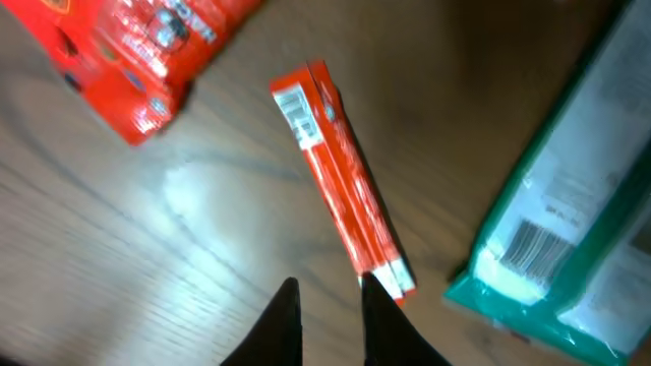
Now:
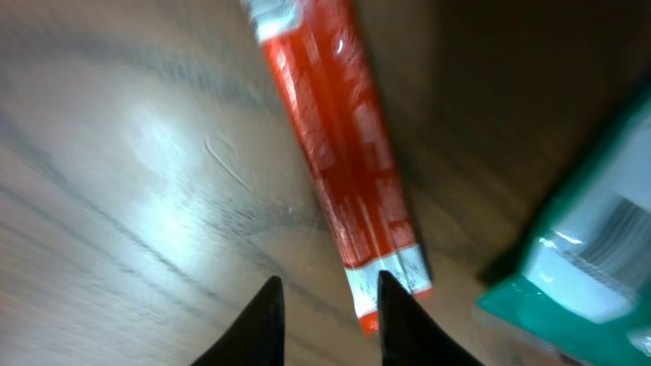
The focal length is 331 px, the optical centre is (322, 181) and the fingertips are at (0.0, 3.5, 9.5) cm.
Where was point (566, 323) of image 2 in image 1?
[508, 307]
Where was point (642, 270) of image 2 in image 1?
[546, 267]
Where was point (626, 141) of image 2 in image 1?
[517, 186]
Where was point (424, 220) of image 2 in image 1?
[404, 241]
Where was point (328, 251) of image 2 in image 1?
[345, 266]
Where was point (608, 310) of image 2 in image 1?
[532, 295]
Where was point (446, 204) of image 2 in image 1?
[416, 231]
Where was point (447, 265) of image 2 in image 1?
[423, 271]
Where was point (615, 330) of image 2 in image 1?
[542, 310]
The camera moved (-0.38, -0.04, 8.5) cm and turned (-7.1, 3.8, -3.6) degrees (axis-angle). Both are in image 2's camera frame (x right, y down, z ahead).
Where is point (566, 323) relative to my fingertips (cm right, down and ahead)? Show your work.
Same point in image 1: (508, 307)
Lens distortion: small
With the camera's turn undone = (508, 307) rotated by (7.1, -3.8, 3.6) degrees = (467, 269)
Shift in x = 467 − 566 = -99 px
Pixels from centre = 467 − 322 = 145 px
Depth = (focal length × move right − pixels from centre × move ahead) ÷ shift = (331 × (-0.38) − 145 × 8.5) ÷ (-99) = (-125.78 − 1232.5) ÷ (-99) = -1358.28 ÷ (-99) = 13.7 cm
Right of the camera ≈ 10.2 cm
Down from the camera ≈ 6.0 cm
From the fingertips = (right, down, depth) − fingertips = (10.2, 6.0, 13.7) − (0.0, 3.5, 9.5) = (10.2, 2.5, 4.2) cm
Between the fingers? no
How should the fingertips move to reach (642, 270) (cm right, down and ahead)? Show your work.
Same point in image 1: (546, 267)
Lens distortion: small
With the camera's turn undone = (546, 267) rotated by (7.1, -3.8, 3.6) degrees = (506, 234)
Shift in x = 506 − 642 = -136 px
Pixels from centre = 506 − 322 = 184 px
Depth = (focal length × move right − pixels from centre × move ahead) ÷ shift = (331 × (-0.38) − 184 × 8.5) ÷ (-136) = (-125.78 − 1564) ÷ (-136) = -1689.78 ÷ (-136) = 12.4 cm
Right of the camera = (x − centre x) × depth ÷ focal length = (642 − 322) × 12.4 ÷ 331 = 12.0 cm
Down from the camera = (y − centre y) × depth ÷ focal length = (270 − 181) × 12.4 ÷ 331 = 3.3 cm
From the fingertips = (right, down, depth) − fingertips = (12.0, 3.3, 12.4) − (0.0, 3.5, 9.5) = (12.0, -0.2, 2.9) cm
Between the fingers? no
